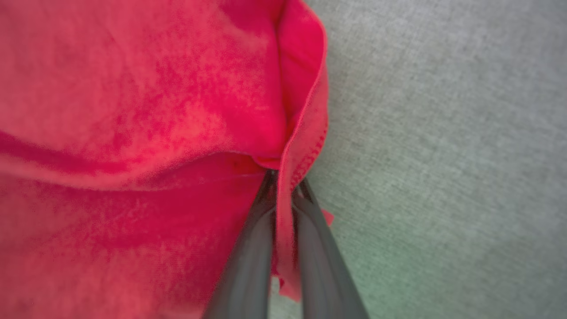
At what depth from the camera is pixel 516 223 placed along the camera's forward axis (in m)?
0.078

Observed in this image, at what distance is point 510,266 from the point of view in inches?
3.10

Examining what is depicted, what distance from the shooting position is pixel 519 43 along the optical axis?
0.258 ft
